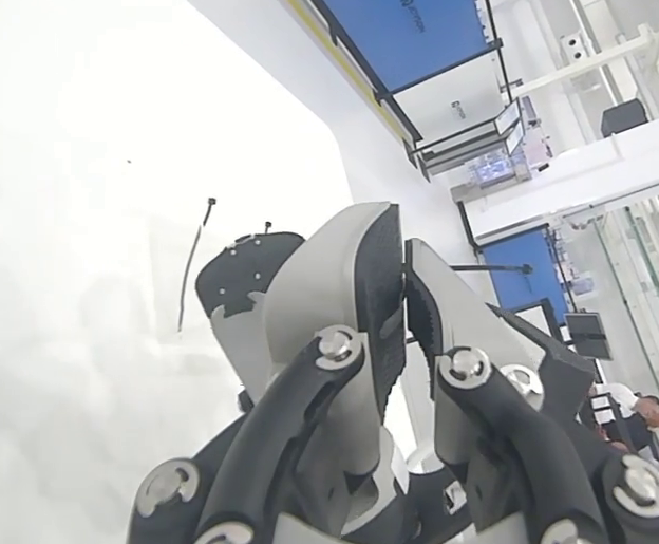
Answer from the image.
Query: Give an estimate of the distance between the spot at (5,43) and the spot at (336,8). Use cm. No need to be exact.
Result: roughly 256 cm
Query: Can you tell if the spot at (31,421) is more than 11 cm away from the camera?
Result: Yes.
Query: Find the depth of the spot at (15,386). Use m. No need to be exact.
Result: Looks like 0.25 m.
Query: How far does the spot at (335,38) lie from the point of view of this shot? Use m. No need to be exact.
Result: Looks like 2.70 m.
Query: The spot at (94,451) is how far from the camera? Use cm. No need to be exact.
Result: Looks like 27 cm.
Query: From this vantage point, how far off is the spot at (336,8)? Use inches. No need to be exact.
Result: About 98 in.
